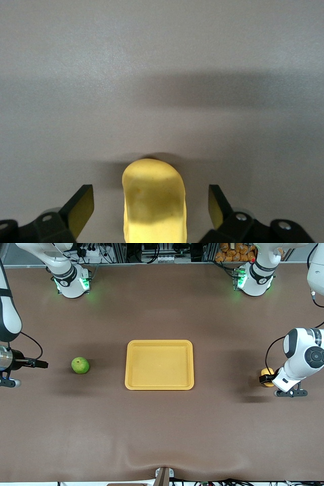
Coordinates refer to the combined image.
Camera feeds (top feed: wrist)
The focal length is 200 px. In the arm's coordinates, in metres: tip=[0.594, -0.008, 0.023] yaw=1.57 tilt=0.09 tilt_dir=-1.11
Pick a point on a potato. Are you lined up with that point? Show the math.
Potato: at (154, 202)
Spot straight below the gripper: (151, 198)
Offset right in the picture ≈ 0.004 m
Offset up in the picture ≈ 0.003 m
Picture right, in the arm's axes = (cos(yaw), sin(yaw)) = (cos(1.57), sin(1.57)) = (0.001, 1.000)
Picture up, in the arm's axes = (-sin(yaw), cos(yaw)) = (-1.000, 0.001)
Move = offset right · picture right + offset up · picture up = 0.004 · (0.001, 1.000) + 0.003 · (-1.000, 0.001) = (-0.003, 0.004) m
New position = tip + move = (0.594, -0.008) + (-0.003, 0.004) = (0.591, -0.004) m
Distance to move = √((-0.003)² + 0.004²) = 0.005 m
Lined up (within 0.02 m)? 0.005 < 0.02, so yes
